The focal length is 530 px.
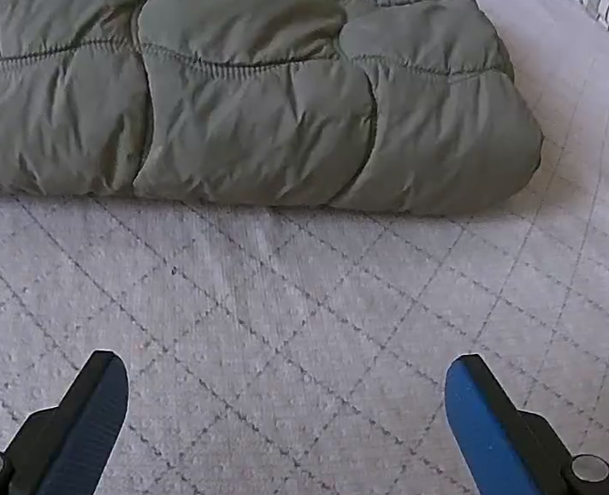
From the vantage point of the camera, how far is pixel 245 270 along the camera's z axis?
24.4 cm

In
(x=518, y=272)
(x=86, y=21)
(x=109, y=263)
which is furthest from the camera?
(x=518, y=272)

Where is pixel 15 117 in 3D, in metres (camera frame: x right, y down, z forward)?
(-0.124, -0.055, 0.198)

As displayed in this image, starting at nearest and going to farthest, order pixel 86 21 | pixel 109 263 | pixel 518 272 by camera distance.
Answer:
pixel 86 21
pixel 109 263
pixel 518 272

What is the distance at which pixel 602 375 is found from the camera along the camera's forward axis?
8.96 inches

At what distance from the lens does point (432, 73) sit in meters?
0.234

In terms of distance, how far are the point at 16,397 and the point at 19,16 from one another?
0.536ft

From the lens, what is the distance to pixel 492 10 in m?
0.548

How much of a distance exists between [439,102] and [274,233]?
0.337ft

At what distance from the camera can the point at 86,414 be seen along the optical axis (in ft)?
0.294

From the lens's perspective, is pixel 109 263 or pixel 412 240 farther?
pixel 412 240

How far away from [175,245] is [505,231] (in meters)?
0.182

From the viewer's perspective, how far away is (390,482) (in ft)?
0.607

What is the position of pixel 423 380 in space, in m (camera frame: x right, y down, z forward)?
(0.051, 0.057, 0.217)

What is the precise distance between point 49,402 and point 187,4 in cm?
18.1

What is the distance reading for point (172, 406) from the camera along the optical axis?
0.625ft

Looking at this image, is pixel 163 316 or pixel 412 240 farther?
pixel 412 240

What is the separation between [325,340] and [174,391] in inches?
2.67

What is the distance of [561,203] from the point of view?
0.315 metres

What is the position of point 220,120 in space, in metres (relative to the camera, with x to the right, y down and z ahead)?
(-0.035, -0.052, 0.212)

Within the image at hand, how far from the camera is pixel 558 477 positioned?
73 millimetres

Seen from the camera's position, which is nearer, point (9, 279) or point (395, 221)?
point (9, 279)

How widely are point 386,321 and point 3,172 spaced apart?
18.8cm
